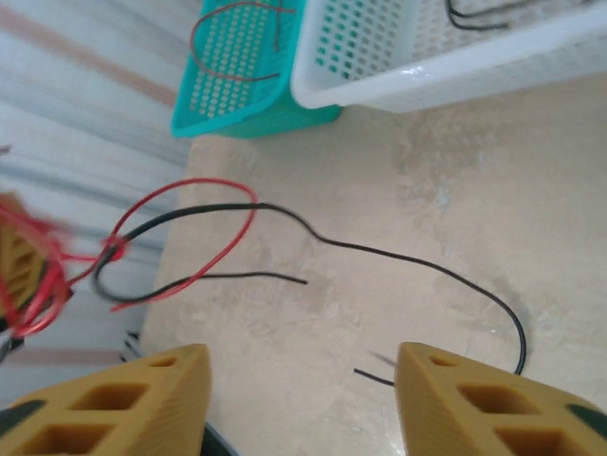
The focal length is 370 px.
Guess how far the white basket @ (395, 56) is from the lens.
(a) 1192 mm (b) 659 mm (c) 364 mm (d) 2157 mm
(c)

hand lined up w/ the white basket to within 50 mm?
(a) No (b) Yes
(a)

